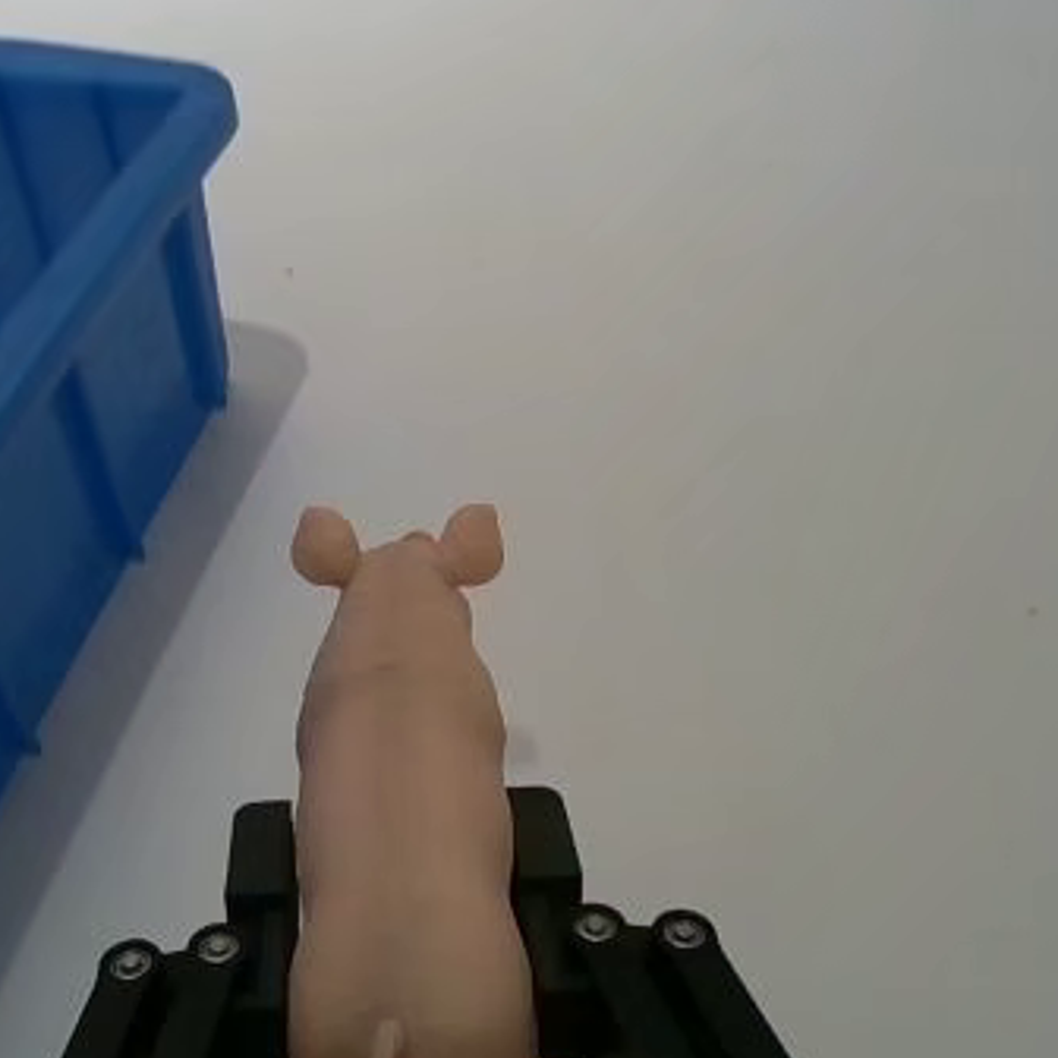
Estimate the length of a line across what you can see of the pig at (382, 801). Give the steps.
Actual size: about 2.5 cm
Edge pixels: (301, 803), (506, 799)
Size in pixels = sqrt((506 - 301)^2 + (803 - 799)^2) = 205 px
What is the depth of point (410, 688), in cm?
16.1
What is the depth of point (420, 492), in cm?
26.1
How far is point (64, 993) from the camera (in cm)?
19.4
